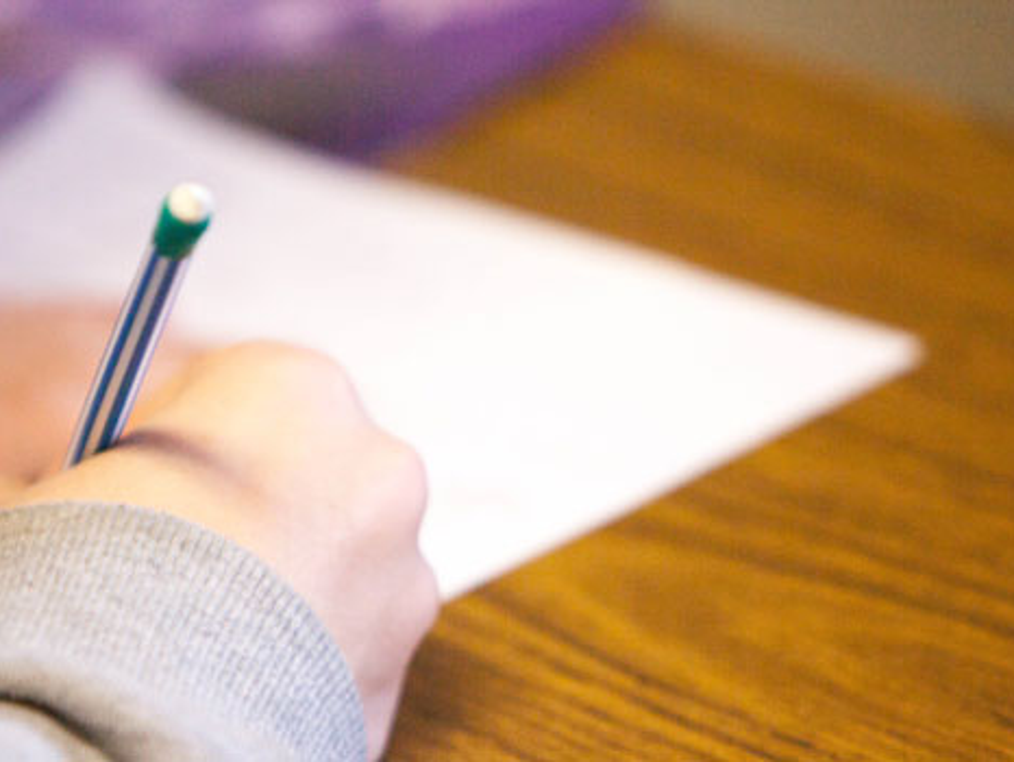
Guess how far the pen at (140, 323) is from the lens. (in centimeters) The depth is 51.6 cm.
